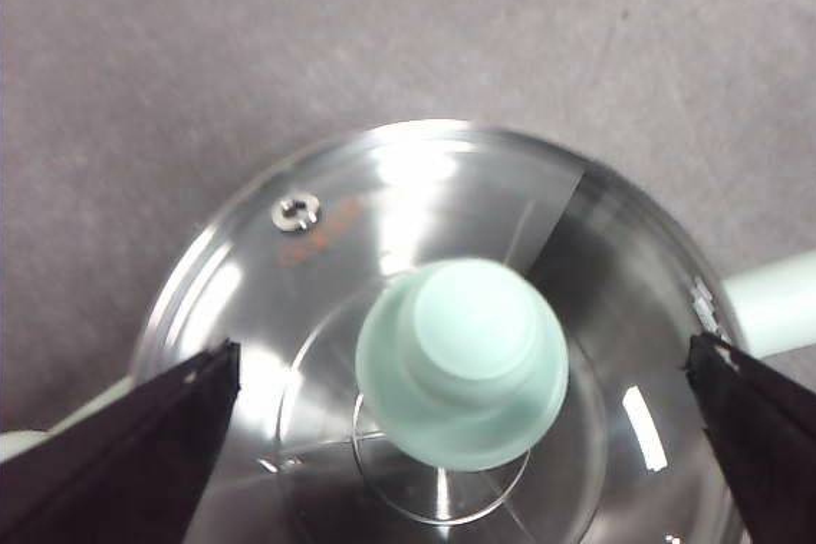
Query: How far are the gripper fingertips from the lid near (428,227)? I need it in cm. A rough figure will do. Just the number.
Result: 8
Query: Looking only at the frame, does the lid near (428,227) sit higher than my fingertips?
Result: yes
